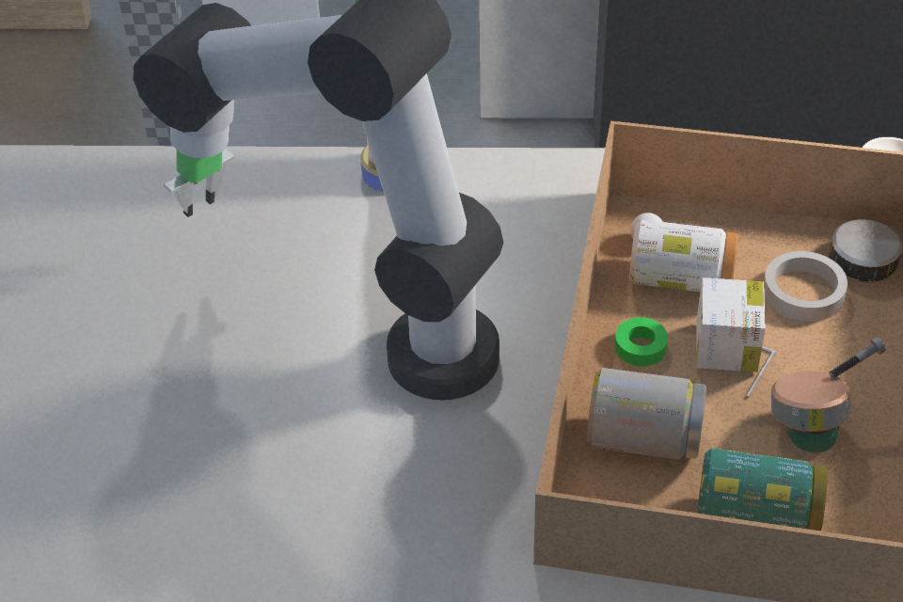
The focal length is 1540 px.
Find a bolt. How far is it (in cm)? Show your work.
Position in the image: (859, 357)
Edge pixels: (831, 376), (882, 342)
Size in pixels = √((882 - 831)² + (376 - 342)²) = 61 px
True size ≈ 6.7 cm
Depth = focal length · true size / size in pixels = 1540 · 6.7 / 61 = 169.1 cm
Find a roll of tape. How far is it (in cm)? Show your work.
Position in the image: (802, 307)
Edge pixels: (764, 286), (847, 286)
Size in pixels = 847 - 764 = 83 px
True size ≈ 9.9 cm
Depth = focal length · true size / size in pixels = 1540 · 9.9 / 83 = 183.7 cm
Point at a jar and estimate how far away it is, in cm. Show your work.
Position in the image: (645, 414)
Edge pixels: (589, 407), (701, 421)
Size in pixels = √((701 - 589)² + (421 - 407)²) = 113 px
True size ≈ 12.0 cm
Depth = focal length · true size / size in pixels = 1540 · 12.0 / 113 = 163.5 cm
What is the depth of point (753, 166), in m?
1.941
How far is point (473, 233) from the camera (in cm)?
167.3
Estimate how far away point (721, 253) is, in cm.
183.3
